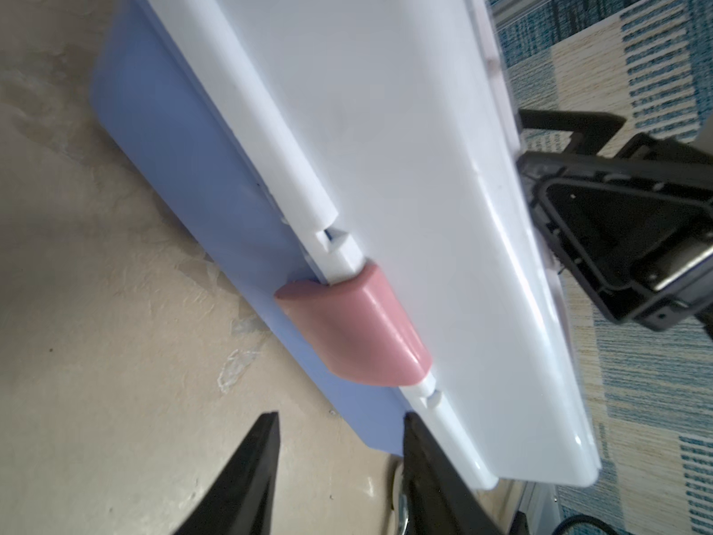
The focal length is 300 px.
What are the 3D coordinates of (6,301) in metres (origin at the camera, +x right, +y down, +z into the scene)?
(-0.131, 0.012, 0.104)

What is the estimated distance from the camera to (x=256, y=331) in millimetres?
178

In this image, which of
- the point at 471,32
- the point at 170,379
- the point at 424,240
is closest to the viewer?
the point at 471,32

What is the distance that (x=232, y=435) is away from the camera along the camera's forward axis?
0.164m

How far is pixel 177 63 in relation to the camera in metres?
0.083

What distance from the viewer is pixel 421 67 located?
0.071m

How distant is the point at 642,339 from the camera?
20.58 inches

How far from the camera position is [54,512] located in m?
0.112

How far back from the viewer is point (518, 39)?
0.540 metres

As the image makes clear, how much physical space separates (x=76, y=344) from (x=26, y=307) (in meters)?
0.022

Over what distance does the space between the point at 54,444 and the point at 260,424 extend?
97 mm

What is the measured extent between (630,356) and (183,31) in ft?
2.338

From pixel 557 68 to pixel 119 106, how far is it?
648 mm

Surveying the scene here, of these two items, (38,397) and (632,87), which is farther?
(632,87)

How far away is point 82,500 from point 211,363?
66 mm

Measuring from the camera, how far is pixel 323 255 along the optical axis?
9.9 cm

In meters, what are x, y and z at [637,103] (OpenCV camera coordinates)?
(0.419, -0.230, 0.469)

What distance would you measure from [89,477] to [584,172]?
229 millimetres

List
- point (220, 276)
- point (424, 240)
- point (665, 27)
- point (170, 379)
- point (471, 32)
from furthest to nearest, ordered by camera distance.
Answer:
point (665, 27)
point (220, 276)
point (170, 379)
point (424, 240)
point (471, 32)

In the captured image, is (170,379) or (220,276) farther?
(220,276)

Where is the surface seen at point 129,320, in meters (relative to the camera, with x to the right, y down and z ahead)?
(-0.104, 0.022, 0.131)

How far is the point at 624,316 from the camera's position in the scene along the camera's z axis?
5.43 inches

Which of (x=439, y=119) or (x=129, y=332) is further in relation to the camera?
(x=129, y=332)
